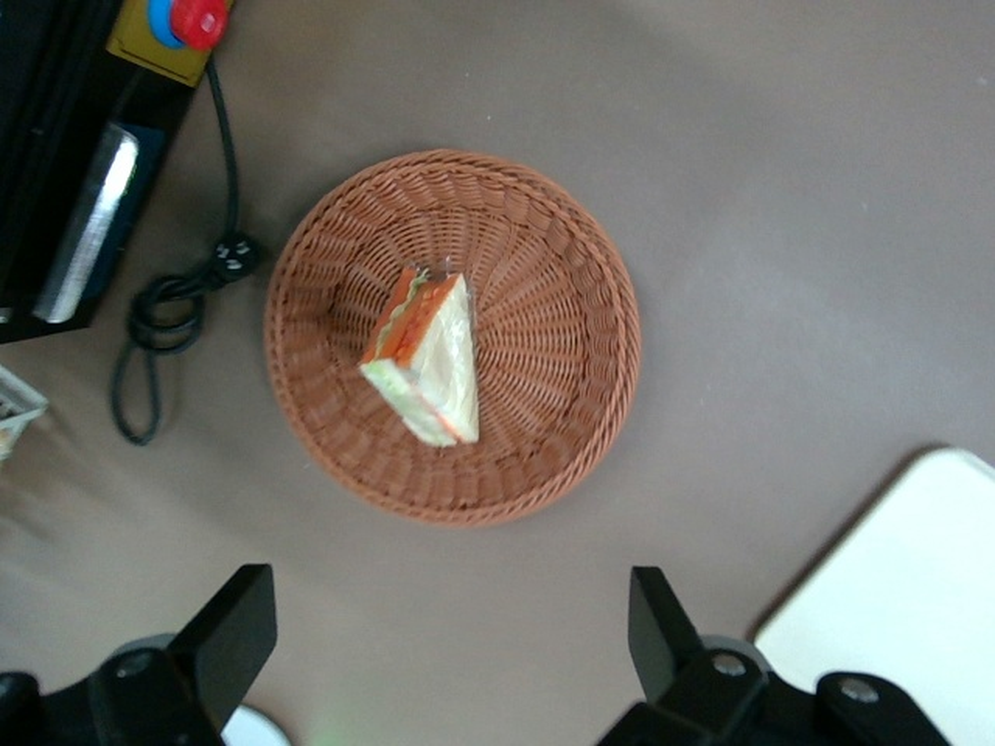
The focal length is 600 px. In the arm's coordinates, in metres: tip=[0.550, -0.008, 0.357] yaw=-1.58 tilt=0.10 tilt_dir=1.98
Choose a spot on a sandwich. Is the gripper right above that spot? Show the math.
Sandwich: pixel (422, 359)
Where the gripper would land: (521, 359)
Gap right in the image ≈ -0.059 m
Gap up in the image ≈ 0.017 m
Image right, in the arm's axes = (cos(yaw), sin(yaw)) = (cos(-1.58), sin(-1.58)) = (-0.009, -1.000)
Image up, in the arm's axes = (-sin(yaw), cos(yaw)) = (1.000, -0.009)
Move = gap right × image right + gap up × image up = -0.059 × (-0.009, -1.000) + 0.017 × (1.000, -0.009) = (0.018, 0.059) m
New position = tip + move = (0.550, -0.008) + (0.018, 0.059) = (0.568, 0.051) m
Distance to move = √(0.018² + 0.059²) = 0.062 m
Lined up (within 0.02 m)? 0.062 ≥ 0.02, so no
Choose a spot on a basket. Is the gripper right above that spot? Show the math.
Basket: pixel (544, 310)
Where the gripper would land: (521, 359)
Gap right in the image ≈ 0.020 m
Gap up in the image ≈ 0.041 m
Image right, in the arm's axes = (cos(yaw), sin(yaw)) = (cos(-1.58), sin(-1.58)) = (-0.009, -1.000)
Image up, in the arm's axes = (-sin(yaw), cos(yaw)) = (1.000, -0.009)
Move = gap right × image right + gap up × image up = 0.020 × (-0.009, -1.000) + 0.041 × (1.000, -0.009) = (0.041, -0.020) m
New position = tip + move = (0.550, -0.008) + (0.041, -0.020) = (0.591, -0.028) m
Distance to move = √(0.041² + (-0.020)²) = 0.046 m
Lined up (within 0.02 m)? 0.046 ≥ 0.02, so no
